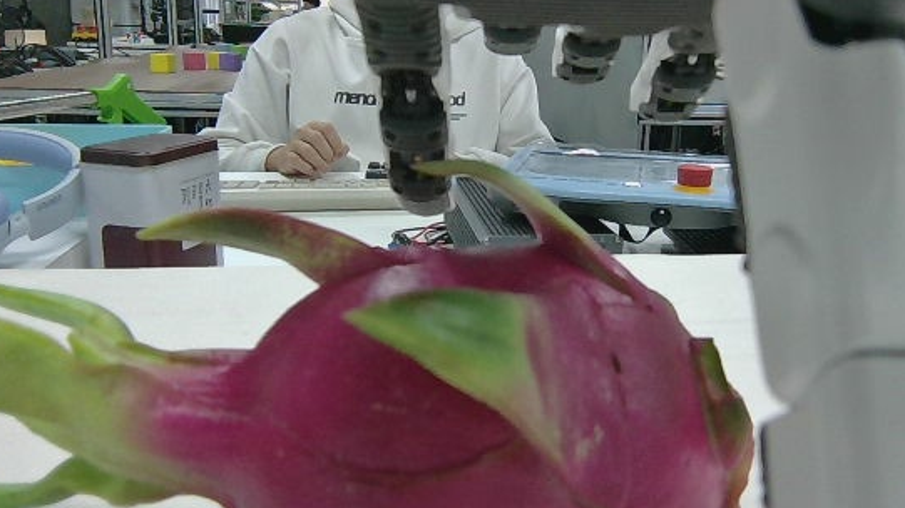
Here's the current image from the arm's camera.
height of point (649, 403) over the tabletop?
7.7 centimeters.
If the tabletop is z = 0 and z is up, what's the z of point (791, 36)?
14.9 centimeters.
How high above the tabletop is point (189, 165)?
3.8 centimeters.
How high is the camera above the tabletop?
14.9 centimeters.
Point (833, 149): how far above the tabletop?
13.9 centimeters.
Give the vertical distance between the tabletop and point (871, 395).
11.8 centimeters.
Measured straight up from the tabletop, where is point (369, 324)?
9.9 centimeters.
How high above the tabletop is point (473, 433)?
7.9 centimeters.
